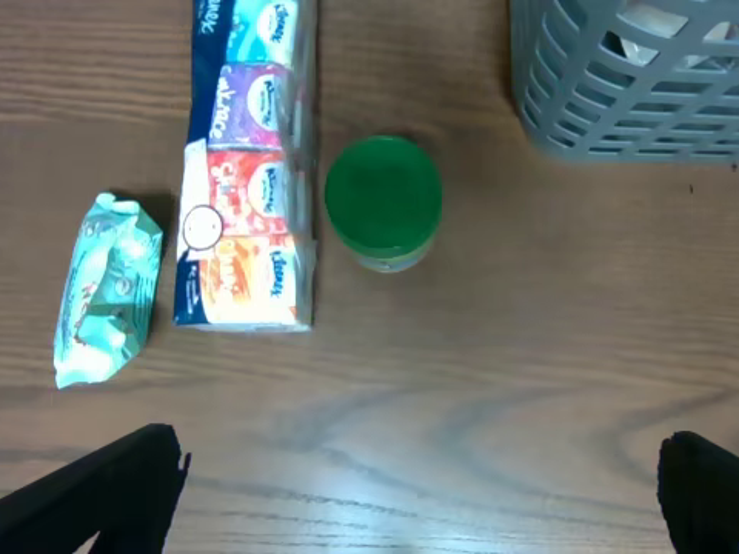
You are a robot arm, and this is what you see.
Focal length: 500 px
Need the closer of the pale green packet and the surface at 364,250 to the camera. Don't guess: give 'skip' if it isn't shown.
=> surface at 364,250
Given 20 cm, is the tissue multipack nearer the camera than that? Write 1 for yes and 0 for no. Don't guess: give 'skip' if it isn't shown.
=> 0
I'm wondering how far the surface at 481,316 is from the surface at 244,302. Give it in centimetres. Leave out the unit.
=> 15.8
